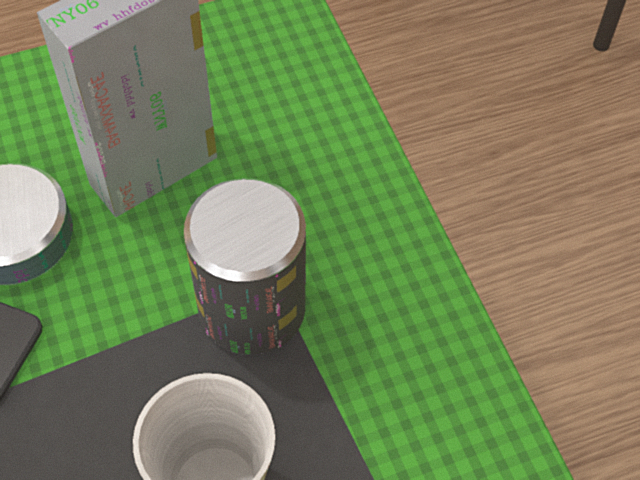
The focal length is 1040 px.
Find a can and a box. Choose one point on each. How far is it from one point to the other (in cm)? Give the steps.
Can: pixel (248, 264), depth: about 61.7 cm
Box: pixel (133, 92), depth: about 67.4 cm
Difference across the image: about 13.4 cm
Depth difference = 67.4 - 61.7 = 5.7 cm
Distance = sqrt(difference across the image^2 + depth difference^2) = sqrt(13.4^2 + 5.7^2) = 14.6 cm
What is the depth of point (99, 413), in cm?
68.4
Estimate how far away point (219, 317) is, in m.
0.665
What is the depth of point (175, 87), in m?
0.698
